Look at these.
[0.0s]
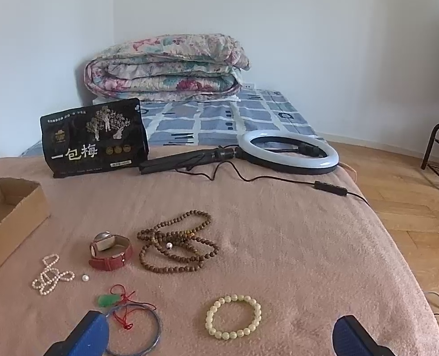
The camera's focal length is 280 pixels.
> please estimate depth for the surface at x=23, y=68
In camera coordinates, the surface at x=23, y=68 has a depth of 0.74 m.
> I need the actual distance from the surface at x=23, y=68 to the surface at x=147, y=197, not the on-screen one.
The distance of the surface at x=23, y=68 from the surface at x=147, y=197 is about 0.77 m.
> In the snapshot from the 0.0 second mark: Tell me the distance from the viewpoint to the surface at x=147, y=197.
The scene depth at the surface at x=147, y=197 is 0.48 m.
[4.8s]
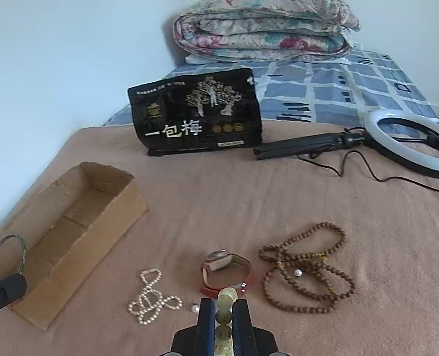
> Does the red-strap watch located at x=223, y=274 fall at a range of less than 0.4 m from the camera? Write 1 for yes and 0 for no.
1
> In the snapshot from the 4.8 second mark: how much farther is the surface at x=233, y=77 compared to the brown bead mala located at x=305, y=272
The difference in camera distance, the surface at x=233, y=77 minus the brown bead mala located at x=305, y=272, is 0.15 m.
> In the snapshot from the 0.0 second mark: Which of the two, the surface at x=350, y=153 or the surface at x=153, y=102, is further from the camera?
From the camera's viewpoint, the farther of the surface at x=350, y=153 and the surface at x=153, y=102 is the surface at x=350, y=153.
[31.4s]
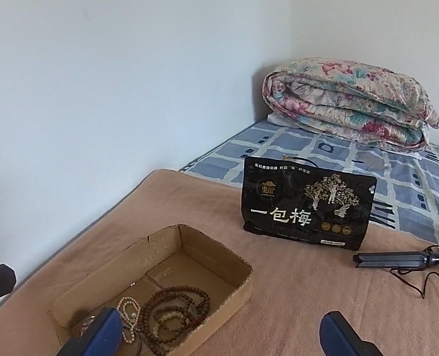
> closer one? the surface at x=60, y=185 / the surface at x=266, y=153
Of the surface at x=60, y=185 and the surface at x=266, y=153, the lower depth value goes to the surface at x=60, y=185.
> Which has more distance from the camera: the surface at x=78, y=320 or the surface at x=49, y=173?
Looking at the surface at x=49, y=173 and the surface at x=78, y=320, the one further back is the surface at x=49, y=173.
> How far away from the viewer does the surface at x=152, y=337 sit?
The surface at x=152, y=337 sits 0.31 m from the camera.
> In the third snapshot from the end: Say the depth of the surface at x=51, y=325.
Looking through the camera, the surface at x=51, y=325 is about 0.24 m away.
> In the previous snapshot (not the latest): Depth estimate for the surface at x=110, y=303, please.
The distance between the lens and the surface at x=110, y=303 is 0.29 m.
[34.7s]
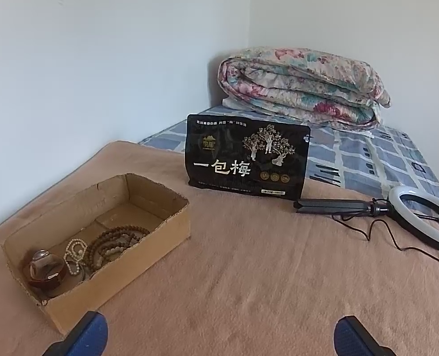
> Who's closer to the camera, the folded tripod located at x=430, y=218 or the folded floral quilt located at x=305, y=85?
In the depth comparison of the folded tripod located at x=430, y=218 and the folded floral quilt located at x=305, y=85, the closer one is the folded tripod.
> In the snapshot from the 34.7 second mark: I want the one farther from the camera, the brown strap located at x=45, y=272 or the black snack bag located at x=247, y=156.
When the brown strap located at x=45, y=272 and the black snack bag located at x=247, y=156 are compared by camera distance, the farther is the black snack bag.
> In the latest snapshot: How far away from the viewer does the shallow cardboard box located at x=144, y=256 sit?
The shallow cardboard box located at x=144, y=256 lies at roughly 0.34 m from the camera.
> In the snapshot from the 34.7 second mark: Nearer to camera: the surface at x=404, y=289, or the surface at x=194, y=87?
Between the surface at x=194, y=87 and the surface at x=404, y=289, the nearer to the camera turns out to be the surface at x=404, y=289.
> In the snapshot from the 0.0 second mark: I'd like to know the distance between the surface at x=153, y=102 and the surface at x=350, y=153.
The segment joining the surface at x=153, y=102 and the surface at x=350, y=153 has a length of 1.23 m.
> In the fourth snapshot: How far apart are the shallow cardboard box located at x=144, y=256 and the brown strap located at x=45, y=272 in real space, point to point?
Between the shallow cardboard box located at x=144, y=256 and the brown strap located at x=45, y=272, the distance is 0.15 m.
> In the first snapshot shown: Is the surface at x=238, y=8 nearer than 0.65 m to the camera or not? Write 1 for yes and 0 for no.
0
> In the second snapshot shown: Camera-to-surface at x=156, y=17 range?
The depth of the surface at x=156, y=17 is 1.00 m.
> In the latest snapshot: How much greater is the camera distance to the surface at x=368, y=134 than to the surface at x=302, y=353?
The range offset of the surface at x=368, y=134 beyond the surface at x=302, y=353 is 0.85 m.
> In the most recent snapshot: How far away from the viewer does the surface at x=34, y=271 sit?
The estimated depth of the surface at x=34, y=271 from the camera is 0.30 m.
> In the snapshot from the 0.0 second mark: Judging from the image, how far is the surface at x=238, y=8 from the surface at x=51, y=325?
The segment joining the surface at x=238, y=8 and the surface at x=51, y=325 has a length of 1.72 m.
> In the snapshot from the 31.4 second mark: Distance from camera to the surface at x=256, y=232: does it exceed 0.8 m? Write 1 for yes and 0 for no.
0
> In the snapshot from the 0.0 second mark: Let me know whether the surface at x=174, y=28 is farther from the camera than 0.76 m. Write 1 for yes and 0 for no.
1
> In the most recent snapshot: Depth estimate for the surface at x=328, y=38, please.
The surface at x=328, y=38 lies at roughly 1.34 m from the camera.
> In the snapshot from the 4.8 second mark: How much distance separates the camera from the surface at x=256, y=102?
From the lens, the surface at x=256, y=102 is about 0.46 m away.
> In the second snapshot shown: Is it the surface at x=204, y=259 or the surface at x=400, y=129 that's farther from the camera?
Measured from the camera, the farther of the surface at x=204, y=259 and the surface at x=400, y=129 is the surface at x=400, y=129.
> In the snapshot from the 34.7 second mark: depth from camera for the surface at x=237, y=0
From where the picture was taken, the surface at x=237, y=0 is about 1.27 m away.
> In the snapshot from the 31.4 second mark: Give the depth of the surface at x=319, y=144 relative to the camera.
The estimated depth of the surface at x=319, y=144 from the camera is 0.97 m.
